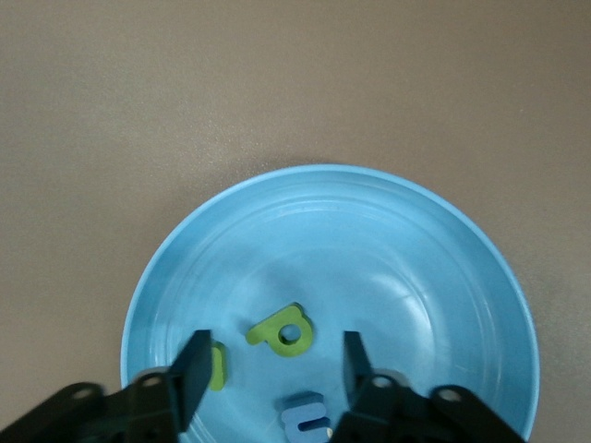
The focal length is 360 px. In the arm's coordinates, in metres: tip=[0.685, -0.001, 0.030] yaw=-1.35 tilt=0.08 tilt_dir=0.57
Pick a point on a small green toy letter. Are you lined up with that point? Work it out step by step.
Small green toy letter: pixel (286, 329)
Where the gripper would land: (279, 344)
Error right in the picture ≈ 0.002 m
Error up in the picture ≈ 0.006 m
Picture right, in the arm's axes = (cos(yaw), sin(yaw)) = (cos(-1.35), sin(-1.35)) = (0.219, -0.976)
Picture up, in the arm's axes = (-sin(yaw), cos(yaw)) = (0.976, 0.219)
Move = error right * picture right + error up * picture up = 0.002 * (0.219, -0.976) + 0.006 * (0.976, 0.219) = (0.006, -0.001) m
New position = tip + move = (0.685, -0.001) + (0.006, -0.001) = (0.691, -0.002) m
Distance to move = sqrt(0.006^2 + (-0.001)^2) = 0.006 m
Lined up (within 0.02 m)? 0.006 < 0.02, so yes
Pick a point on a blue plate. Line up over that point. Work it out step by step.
Blue plate: pixel (380, 260)
Where the gripper would land: (279, 344)
Error right in the picture ≈ 0.054 m
Error up in the picture ≈ 0.042 m
Picture right, in the arm's axes = (cos(yaw), sin(yaw)) = (cos(-1.35), sin(-1.35)) = (0.219, -0.976)
Picture up, in the arm's axes = (-sin(yaw), cos(yaw)) = (0.976, 0.219)
Move = error right * picture right + error up * picture up = 0.054 * (0.219, -0.976) + 0.042 * (0.976, 0.219) = (0.053, -0.044) m
New position = tip + move = (0.685, -0.001) + (0.053, -0.044) = (0.738, -0.045) m
Distance to move = sqrt(0.053^2 + (-0.044)^2) = 0.069 m
Lined up to begin with (within 0.02 m)? 0.069 >= 0.02, so no
